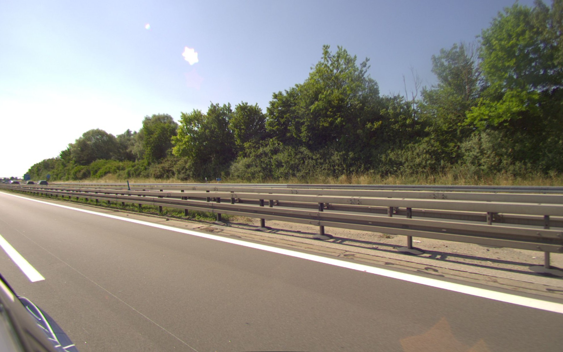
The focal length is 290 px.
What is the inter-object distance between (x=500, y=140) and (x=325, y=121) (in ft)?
45.8

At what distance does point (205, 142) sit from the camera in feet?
135

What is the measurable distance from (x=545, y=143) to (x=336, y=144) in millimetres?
15163

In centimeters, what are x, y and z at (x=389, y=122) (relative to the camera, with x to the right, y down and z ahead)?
(982, -444, 2549)

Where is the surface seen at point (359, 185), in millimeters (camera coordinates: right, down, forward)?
(6775, 861, 24208)

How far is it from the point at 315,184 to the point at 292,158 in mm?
4560

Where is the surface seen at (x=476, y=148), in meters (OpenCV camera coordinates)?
(13.78, -1.78, 20.27)

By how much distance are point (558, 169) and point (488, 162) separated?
338 centimetres

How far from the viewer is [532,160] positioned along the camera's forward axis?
18239 millimetres

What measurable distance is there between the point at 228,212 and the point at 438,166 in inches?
741

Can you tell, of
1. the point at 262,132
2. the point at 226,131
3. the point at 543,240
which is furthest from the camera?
the point at 226,131

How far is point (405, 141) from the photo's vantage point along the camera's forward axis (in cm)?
2415

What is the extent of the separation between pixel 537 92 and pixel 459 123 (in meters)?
5.56

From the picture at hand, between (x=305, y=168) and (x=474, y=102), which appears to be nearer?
(x=474, y=102)

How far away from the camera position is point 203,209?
31.1ft

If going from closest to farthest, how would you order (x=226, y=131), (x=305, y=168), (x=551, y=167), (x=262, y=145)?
(x=551, y=167) → (x=305, y=168) → (x=262, y=145) → (x=226, y=131)

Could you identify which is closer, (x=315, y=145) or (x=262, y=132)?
(x=315, y=145)

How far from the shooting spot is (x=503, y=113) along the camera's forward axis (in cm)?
1840

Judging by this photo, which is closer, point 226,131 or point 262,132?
point 262,132

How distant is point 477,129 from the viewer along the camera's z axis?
19.9 meters

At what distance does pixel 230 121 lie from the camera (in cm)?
4028

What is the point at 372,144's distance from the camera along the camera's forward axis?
87.6 feet

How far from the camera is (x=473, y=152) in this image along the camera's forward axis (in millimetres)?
20466
